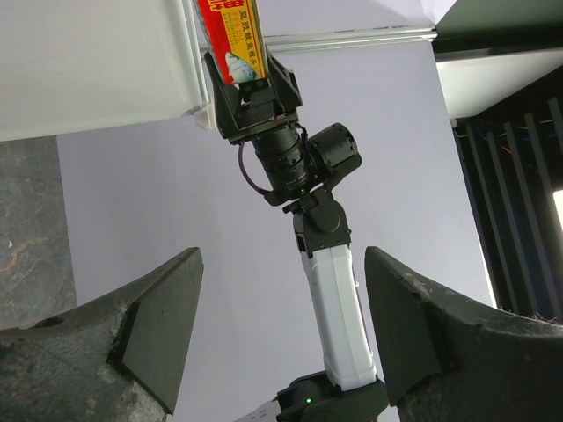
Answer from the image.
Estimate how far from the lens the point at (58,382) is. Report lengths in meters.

about 0.057 meters

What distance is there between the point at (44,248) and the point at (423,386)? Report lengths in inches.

about 26.2 inches

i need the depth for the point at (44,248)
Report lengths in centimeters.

about 57.8 centimeters

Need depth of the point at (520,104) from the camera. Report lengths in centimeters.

about 189.3 centimeters

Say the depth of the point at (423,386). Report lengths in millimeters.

about 84 millimeters

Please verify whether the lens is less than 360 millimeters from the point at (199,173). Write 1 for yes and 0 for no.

0

